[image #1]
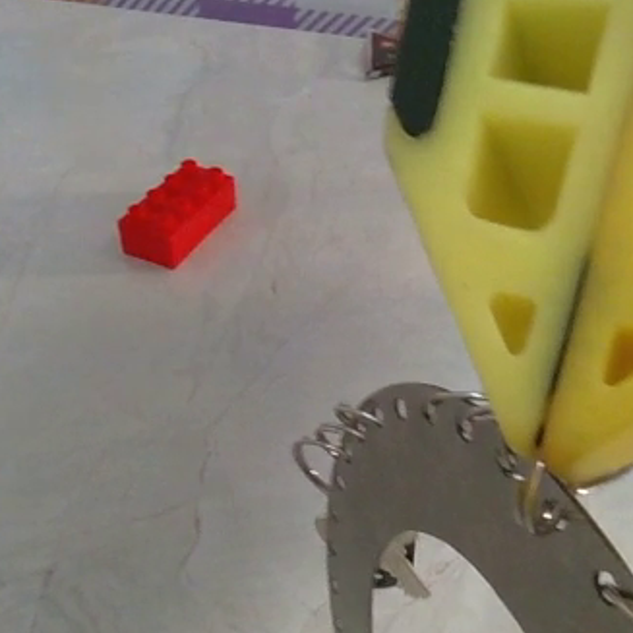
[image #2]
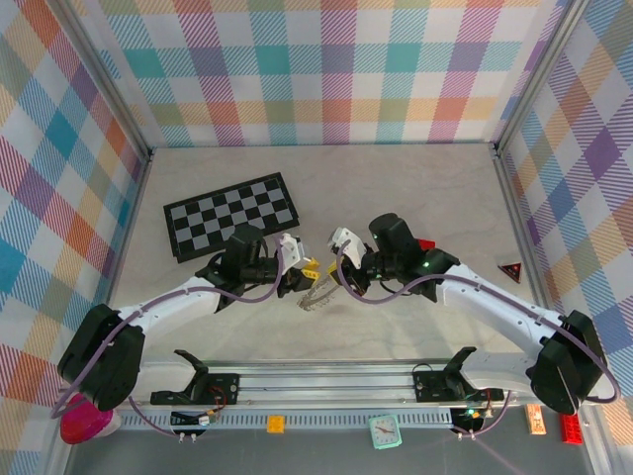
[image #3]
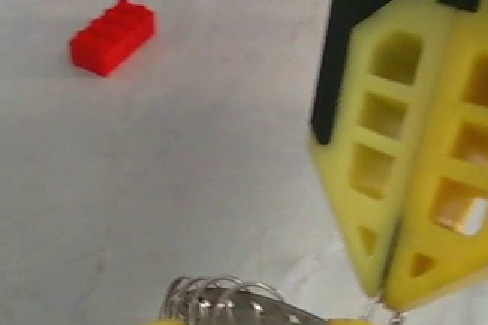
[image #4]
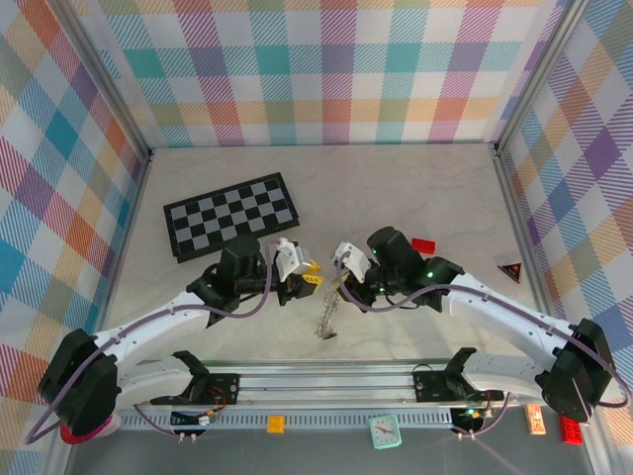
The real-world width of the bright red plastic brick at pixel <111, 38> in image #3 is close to 1.5 inches.
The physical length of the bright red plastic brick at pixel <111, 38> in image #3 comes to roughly 2.7 inches.
